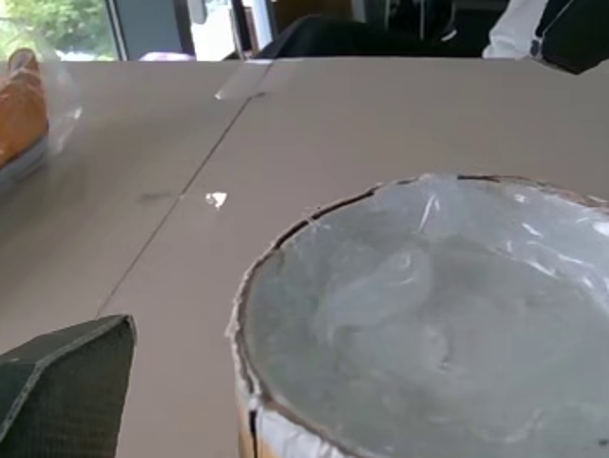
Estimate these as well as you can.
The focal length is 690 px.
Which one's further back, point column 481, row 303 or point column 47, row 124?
Point column 47, row 124

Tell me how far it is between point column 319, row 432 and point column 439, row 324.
2.4 cm

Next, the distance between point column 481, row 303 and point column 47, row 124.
47.6 cm

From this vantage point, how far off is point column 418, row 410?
6.9 cm

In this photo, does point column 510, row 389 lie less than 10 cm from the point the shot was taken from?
Yes

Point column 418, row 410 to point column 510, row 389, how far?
1.1 cm

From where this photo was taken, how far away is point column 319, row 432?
6.5 cm

